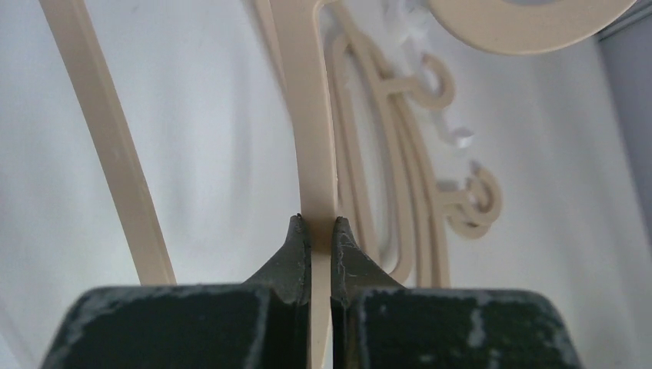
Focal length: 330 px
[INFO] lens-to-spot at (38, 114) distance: 10.1 in
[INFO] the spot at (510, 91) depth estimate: 21.2 in
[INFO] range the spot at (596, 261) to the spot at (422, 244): 14.4 in
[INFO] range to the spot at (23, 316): 8.9 in
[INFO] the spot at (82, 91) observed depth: 5.3 in
